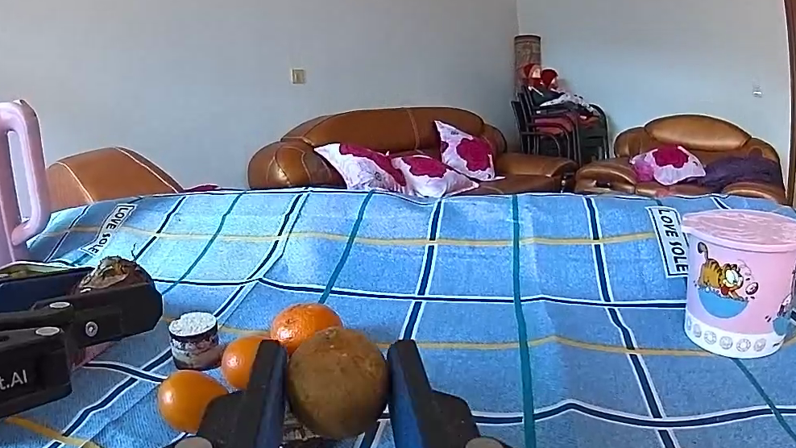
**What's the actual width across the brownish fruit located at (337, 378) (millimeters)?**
The width of the brownish fruit located at (337, 378) is 25 millimeters.

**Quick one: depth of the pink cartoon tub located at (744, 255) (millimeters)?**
From the viewpoint of this photo, the pink cartoon tub located at (744, 255) is 225 millimeters away.

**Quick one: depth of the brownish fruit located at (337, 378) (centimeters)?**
The depth of the brownish fruit located at (337, 378) is 10.6 centimeters.

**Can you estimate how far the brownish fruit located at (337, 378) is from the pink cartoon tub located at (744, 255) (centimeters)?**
The estimated distance from the brownish fruit located at (337, 378) to the pink cartoon tub located at (744, 255) is 28.0 centimeters.

